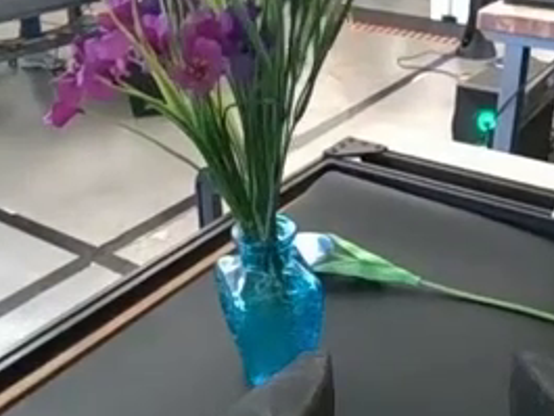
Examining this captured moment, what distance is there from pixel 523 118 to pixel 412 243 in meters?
1.406

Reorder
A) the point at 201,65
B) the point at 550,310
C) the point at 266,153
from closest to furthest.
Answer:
the point at 201,65 → the point at 266,153 → the point at 550,310

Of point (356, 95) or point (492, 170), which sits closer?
point (492, 170)

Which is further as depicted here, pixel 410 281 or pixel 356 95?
pixel 356 95

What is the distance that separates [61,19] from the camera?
4091 mm

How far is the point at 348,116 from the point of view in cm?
351.2

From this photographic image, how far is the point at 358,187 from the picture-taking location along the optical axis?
2.683 ft

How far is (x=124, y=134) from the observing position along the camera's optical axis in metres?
3.406

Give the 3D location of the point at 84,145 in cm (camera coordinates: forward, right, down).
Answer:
(331.6, -87.4, -28.2)

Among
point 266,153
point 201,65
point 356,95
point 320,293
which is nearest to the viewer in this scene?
point 201,65

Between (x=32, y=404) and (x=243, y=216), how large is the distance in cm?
23.0

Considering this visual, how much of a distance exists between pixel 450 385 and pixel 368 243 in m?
0.221

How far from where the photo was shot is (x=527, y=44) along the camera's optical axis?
5.766ft

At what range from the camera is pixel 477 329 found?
1.869ft

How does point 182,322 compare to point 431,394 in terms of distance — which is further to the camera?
point 182,322

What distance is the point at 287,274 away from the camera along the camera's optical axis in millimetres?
483

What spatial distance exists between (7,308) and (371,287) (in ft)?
5.898

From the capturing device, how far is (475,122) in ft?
7.248

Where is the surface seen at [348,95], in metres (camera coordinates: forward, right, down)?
(3.800, 0.404, -0.620)

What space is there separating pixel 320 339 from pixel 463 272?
169 mm

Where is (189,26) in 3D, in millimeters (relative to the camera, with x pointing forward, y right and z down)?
(356, -42, -90)

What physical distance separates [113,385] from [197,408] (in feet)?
0.244

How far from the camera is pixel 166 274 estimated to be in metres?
0.662
